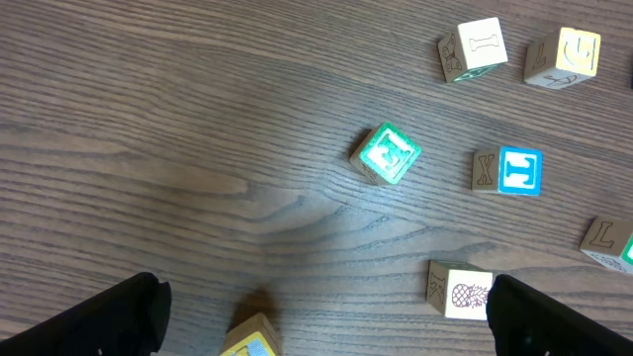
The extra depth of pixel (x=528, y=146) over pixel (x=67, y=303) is 39 millimetres.
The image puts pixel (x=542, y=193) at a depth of 245 millimetres.
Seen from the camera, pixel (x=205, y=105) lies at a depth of 221 millimetres.
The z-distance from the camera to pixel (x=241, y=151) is 223 millimetres.
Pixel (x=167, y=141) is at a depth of 218 millimetres.
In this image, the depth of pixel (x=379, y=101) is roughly 235 millimetres.
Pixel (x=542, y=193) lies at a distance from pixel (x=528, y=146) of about 37 millimetres.
